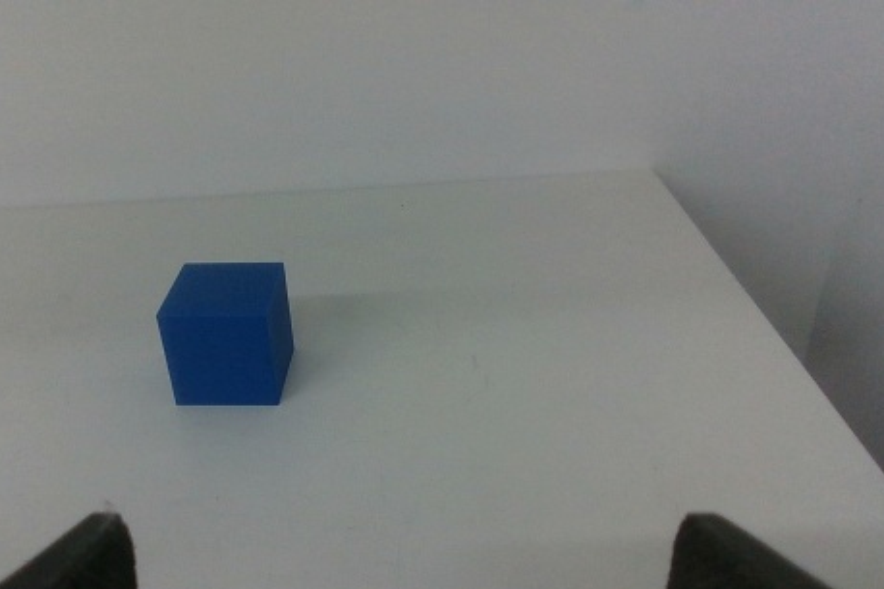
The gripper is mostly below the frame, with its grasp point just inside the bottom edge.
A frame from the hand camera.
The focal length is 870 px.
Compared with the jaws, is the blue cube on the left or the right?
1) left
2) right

1

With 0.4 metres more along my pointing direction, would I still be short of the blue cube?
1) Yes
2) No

2

